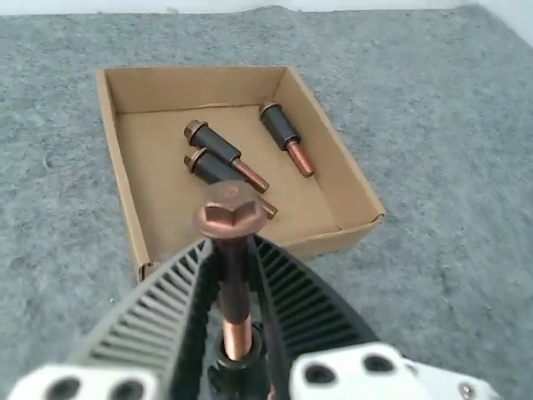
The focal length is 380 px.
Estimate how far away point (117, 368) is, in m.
0.073
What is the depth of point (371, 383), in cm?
6.9
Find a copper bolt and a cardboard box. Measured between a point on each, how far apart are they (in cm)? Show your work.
Copper bolt: pixel (295, 152), depth ≈ 36.6 cm
Cardboard box: pixel (328, 210), depth ≈ 35.6 cm
Offset in the image plane ≈ 6.4 cm
Depth offset = 36.6 − 35.6 = 1.0 cm
Total distance = √(offset in the image plane² + depth offset²) = √(6.4² + 1.0²) = 6.5 cm
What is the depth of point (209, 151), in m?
0.331
